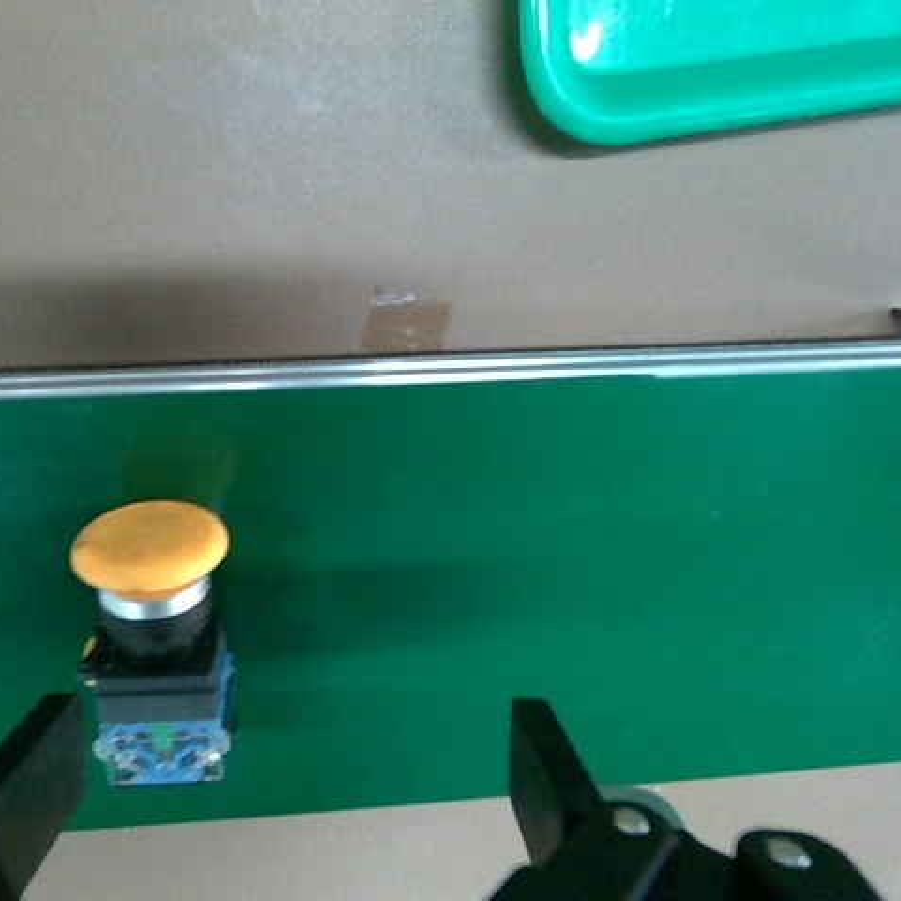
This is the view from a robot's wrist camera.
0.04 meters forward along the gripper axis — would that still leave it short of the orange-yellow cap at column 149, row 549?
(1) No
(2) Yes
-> 1
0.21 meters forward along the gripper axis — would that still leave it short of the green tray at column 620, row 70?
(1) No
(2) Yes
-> 1
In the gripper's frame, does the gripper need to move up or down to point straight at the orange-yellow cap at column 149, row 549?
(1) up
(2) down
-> 1
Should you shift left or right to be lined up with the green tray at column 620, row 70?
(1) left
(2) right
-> 2
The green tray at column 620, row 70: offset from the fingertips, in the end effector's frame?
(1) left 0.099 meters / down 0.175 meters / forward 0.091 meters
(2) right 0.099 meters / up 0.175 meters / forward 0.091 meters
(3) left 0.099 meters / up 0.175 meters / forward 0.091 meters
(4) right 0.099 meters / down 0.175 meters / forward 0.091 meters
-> 2
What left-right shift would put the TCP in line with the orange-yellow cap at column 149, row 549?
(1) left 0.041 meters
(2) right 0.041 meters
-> 1
